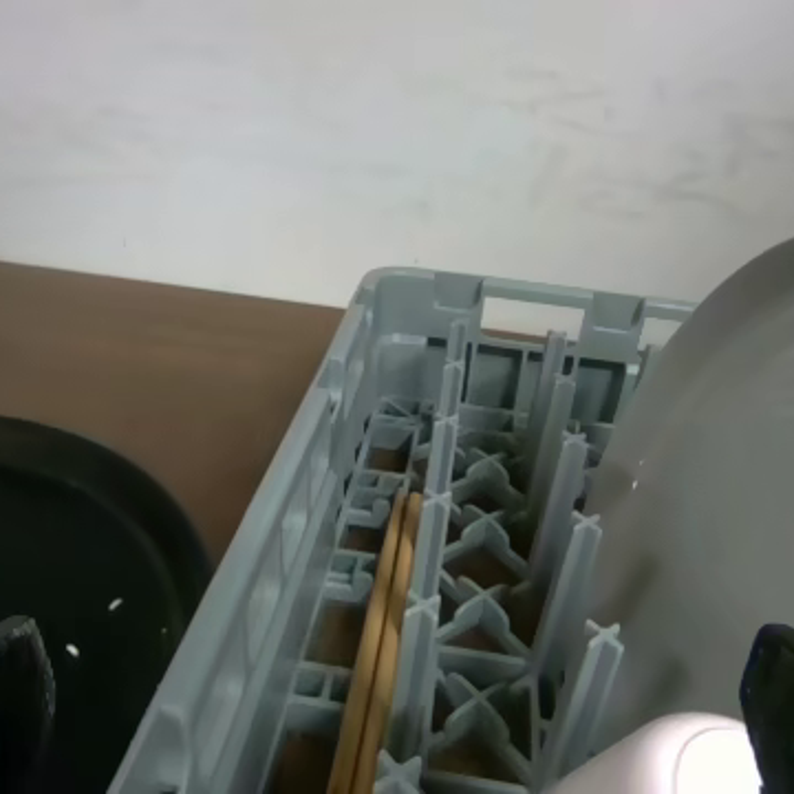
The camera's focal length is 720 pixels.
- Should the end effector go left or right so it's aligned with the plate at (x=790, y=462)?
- right
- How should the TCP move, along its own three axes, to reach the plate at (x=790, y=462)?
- right 13.6 cm; down 5.0 cm; forward 14.0 cm
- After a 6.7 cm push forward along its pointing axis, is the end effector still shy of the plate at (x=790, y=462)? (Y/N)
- Y
